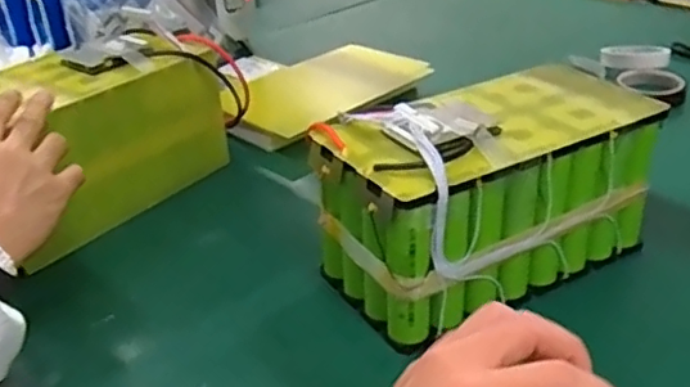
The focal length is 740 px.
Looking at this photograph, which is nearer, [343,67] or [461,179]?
[461,179]

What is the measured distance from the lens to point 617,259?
2.235ft

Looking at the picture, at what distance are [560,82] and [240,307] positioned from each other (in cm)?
35.2

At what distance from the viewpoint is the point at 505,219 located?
579mm

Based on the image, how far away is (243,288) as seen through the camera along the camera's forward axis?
0.67 metres

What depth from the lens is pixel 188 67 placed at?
2.618ft

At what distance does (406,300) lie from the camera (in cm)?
56.5

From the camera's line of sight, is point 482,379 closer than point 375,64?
Yes

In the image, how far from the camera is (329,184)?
601mm

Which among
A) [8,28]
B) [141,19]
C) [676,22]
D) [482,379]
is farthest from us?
[676,22]

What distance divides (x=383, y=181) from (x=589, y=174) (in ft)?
0.62

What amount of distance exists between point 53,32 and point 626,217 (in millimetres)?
892

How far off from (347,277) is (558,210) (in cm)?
18.4

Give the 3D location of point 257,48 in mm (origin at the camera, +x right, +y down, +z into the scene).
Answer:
(-140, -232, 1194)

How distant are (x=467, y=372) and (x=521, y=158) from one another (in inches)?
11.16

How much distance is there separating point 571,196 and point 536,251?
2.11 inches

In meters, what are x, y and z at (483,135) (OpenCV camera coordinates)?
(0.107, -0.045, 0.575)

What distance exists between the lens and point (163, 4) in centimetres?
108.9

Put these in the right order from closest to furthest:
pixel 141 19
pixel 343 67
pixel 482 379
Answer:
1. pixel 482 379
2. pixel 141 19
3. pixel 343 67

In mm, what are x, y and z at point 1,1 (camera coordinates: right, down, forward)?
(-532, -297, 1158)

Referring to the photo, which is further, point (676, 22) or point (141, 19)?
point (676, 22)

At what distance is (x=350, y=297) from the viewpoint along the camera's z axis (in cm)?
64.3

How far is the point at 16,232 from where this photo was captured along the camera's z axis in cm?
57.2
